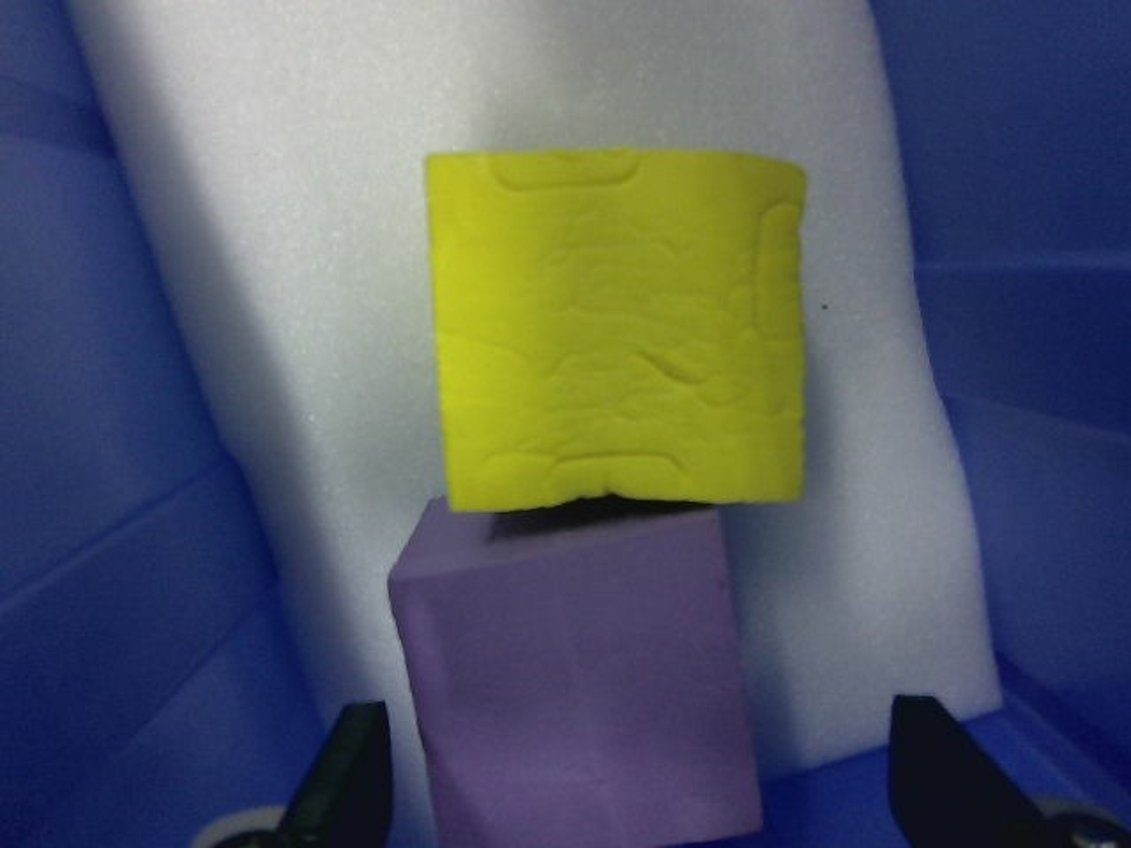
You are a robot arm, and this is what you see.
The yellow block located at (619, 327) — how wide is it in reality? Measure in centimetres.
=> about 6.0cm
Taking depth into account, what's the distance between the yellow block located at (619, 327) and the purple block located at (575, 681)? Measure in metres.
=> about 0.060m
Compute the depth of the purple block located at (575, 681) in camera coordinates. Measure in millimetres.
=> about 138mm
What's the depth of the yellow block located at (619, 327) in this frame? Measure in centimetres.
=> about 13.1cm
